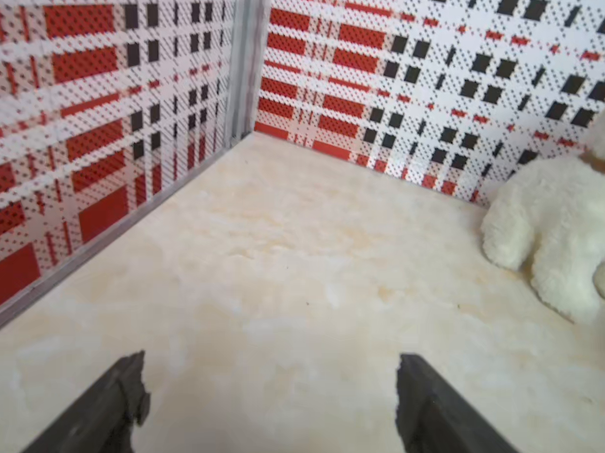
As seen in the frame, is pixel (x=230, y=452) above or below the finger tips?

below

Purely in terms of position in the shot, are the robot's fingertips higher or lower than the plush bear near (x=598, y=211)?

lower

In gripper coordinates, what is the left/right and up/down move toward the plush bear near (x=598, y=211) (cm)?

right: 30, down: 6

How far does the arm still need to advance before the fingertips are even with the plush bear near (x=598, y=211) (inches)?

7

